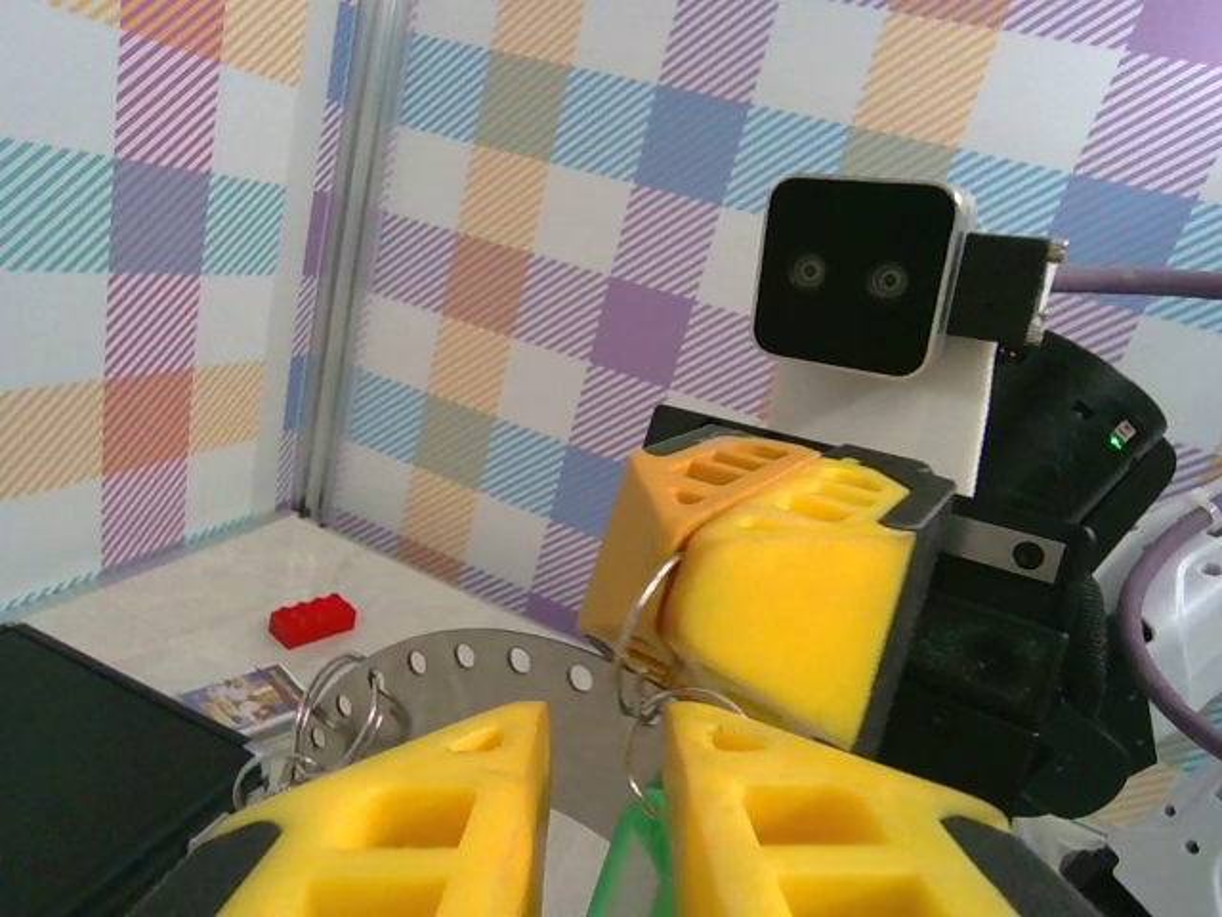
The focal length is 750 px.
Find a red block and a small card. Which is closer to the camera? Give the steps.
Red block: at (310, 619), depth ~ 62.6 cm
Small card: at (251, 698), depth ~ 52.2 cm
Depths: 52.2 < 62.6
Answer: small card
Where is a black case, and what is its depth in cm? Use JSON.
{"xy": [77, 747], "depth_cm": 39.1}
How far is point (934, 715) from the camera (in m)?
0.15
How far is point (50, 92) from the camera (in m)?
0.51
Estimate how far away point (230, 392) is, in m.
0.75
